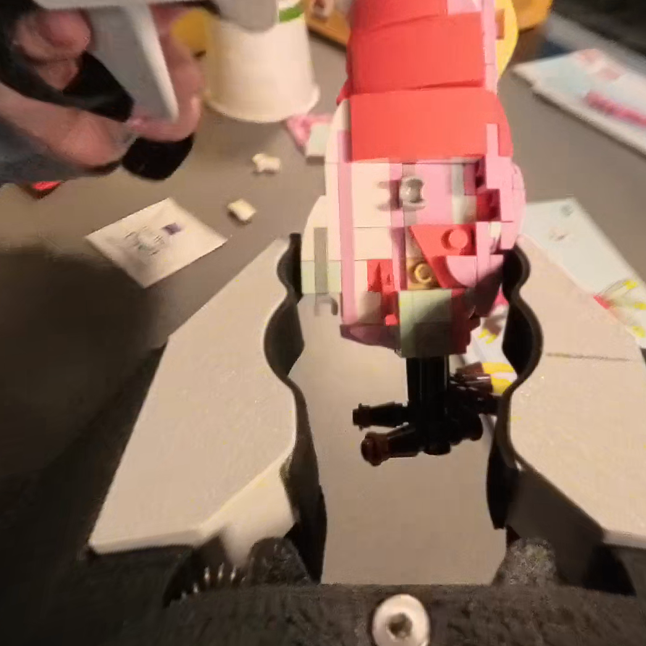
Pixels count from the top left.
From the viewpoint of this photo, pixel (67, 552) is 7.0cm away.
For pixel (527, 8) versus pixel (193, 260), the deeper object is pixel (527, 8).
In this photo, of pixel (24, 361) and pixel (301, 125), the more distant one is pixel (301, 125).
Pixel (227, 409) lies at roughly 8.5cm from the camera.
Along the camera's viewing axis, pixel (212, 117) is 39.1cm out.
